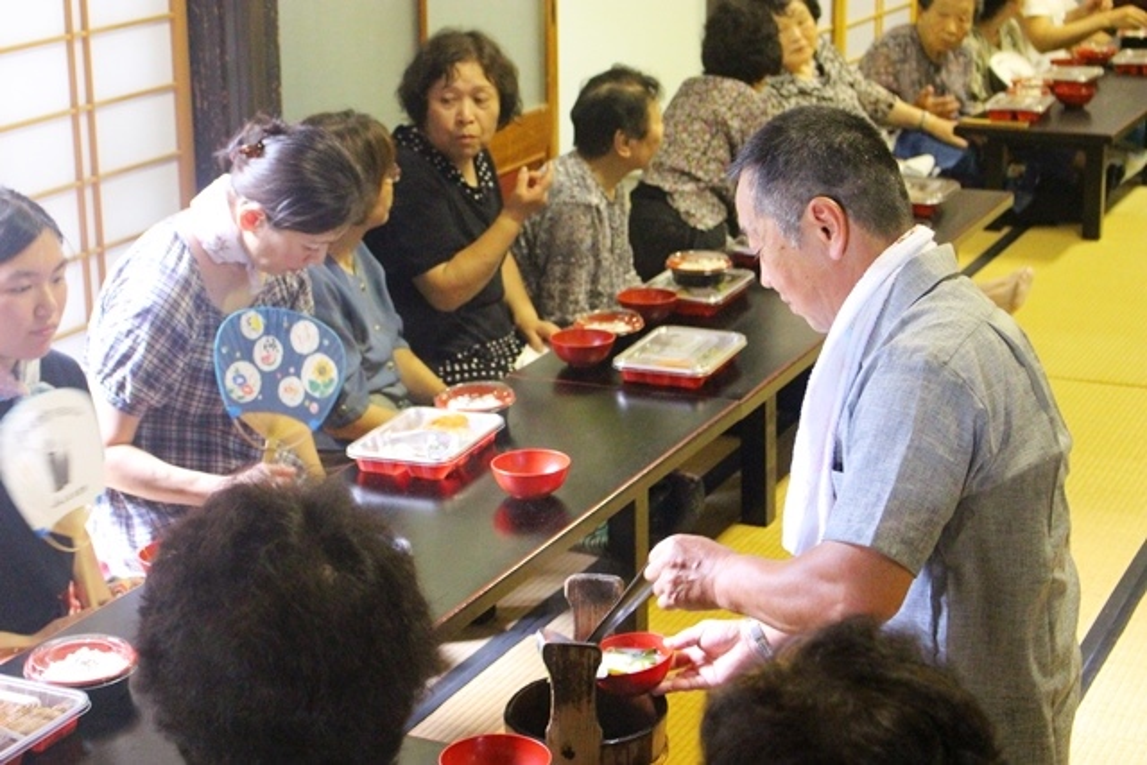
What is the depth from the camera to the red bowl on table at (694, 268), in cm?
433.6
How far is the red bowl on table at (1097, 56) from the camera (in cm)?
802.3
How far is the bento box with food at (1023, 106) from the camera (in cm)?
694.9
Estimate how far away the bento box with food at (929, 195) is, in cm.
523.4
